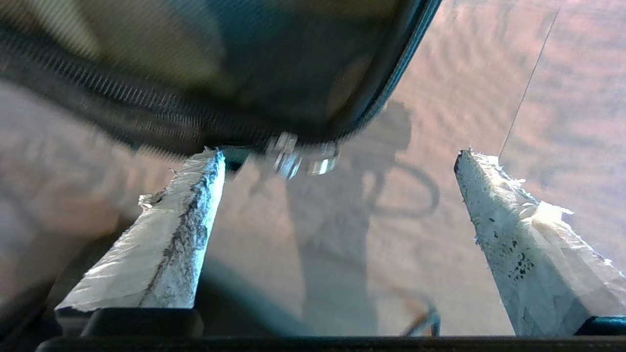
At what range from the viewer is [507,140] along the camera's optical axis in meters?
0.251

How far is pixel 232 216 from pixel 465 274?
260 mm

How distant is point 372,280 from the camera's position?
1.212 feet

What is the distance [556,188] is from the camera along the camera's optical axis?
10.52 inches

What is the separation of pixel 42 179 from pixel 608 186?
0.567 metres

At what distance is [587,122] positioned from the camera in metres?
0.234

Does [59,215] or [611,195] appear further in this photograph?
[59,215]

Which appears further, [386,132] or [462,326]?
[462,326]

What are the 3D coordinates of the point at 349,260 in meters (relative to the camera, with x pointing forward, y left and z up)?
(0.357, -0.039, -0.093)

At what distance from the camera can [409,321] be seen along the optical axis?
401 millimetres

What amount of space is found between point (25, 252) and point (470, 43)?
0.618 m

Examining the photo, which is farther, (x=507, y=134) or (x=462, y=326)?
(x=462, y=326)

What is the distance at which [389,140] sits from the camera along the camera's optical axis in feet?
0.875

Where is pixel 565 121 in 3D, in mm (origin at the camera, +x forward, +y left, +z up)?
(235, -188, 42)

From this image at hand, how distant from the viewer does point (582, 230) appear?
285 millimetres

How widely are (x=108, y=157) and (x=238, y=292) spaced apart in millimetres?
228

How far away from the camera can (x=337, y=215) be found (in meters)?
0.321

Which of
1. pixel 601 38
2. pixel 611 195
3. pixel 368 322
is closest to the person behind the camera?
pixel 601 38

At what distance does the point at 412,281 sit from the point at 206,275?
0.261 metres

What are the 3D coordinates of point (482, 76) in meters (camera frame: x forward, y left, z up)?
(0.227, -0.121, 0.073)

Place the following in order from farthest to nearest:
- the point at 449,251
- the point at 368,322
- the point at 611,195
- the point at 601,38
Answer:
the point at 368,322
the point at 449,251
the point at 611,195
the point at 601,38

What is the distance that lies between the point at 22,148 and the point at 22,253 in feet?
0.721

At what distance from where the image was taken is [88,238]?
41.0cm
